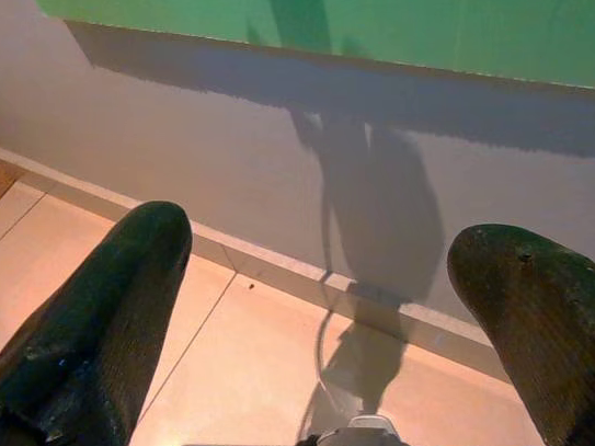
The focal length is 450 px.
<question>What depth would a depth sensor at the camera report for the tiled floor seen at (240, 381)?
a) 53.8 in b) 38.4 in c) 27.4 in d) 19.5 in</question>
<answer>c</answer>
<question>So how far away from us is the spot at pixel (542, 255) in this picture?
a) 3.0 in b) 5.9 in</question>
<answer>a</answer>
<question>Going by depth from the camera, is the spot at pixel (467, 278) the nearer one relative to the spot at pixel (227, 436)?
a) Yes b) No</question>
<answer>a</answer>
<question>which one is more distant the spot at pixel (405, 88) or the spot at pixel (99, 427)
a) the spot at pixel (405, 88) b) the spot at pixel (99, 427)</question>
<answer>a</answer>
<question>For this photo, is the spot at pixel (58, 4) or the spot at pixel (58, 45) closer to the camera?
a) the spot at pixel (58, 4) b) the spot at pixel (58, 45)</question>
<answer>a</answer>
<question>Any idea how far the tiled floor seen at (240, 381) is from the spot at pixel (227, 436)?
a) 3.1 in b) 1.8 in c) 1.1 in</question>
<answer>a</answer>
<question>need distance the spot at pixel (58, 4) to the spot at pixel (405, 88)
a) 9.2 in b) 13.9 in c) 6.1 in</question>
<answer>b</answer>
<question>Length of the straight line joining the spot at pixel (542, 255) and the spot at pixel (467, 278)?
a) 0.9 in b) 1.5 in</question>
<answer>a</answer>
